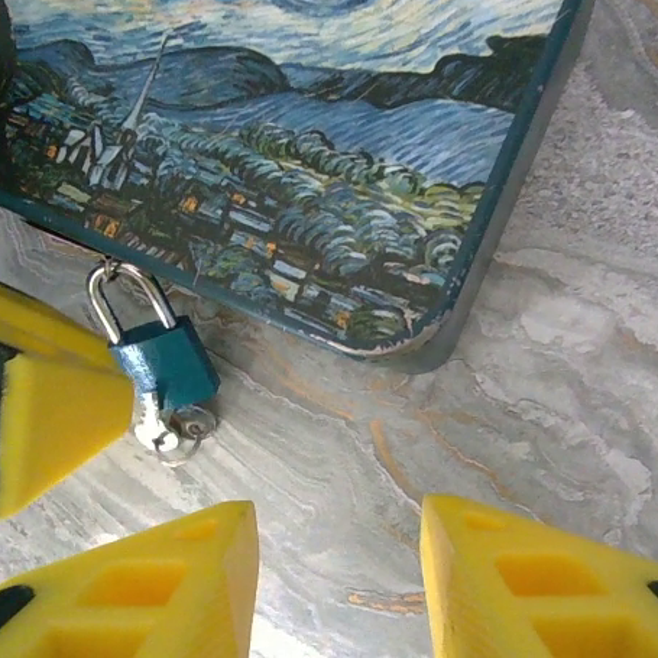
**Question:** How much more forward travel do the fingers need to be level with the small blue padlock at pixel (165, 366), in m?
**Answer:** 0.072

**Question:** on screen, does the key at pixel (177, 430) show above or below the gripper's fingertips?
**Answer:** above

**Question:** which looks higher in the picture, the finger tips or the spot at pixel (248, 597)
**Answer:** the finger tips

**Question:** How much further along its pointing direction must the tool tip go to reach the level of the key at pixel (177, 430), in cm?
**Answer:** 7.5

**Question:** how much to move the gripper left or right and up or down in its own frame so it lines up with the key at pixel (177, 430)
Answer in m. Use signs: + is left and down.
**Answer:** 0.050, 0.038

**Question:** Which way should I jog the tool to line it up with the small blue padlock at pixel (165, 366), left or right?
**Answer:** left

